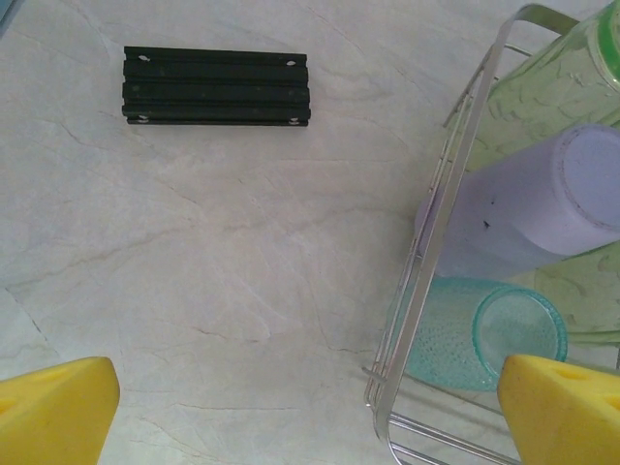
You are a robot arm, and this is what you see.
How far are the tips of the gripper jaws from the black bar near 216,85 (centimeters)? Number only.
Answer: 28
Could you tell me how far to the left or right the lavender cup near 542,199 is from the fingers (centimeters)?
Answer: 12 right
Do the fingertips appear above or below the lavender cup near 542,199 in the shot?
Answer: below
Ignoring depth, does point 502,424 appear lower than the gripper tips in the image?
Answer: yes
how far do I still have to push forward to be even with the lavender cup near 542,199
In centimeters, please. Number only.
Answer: 10
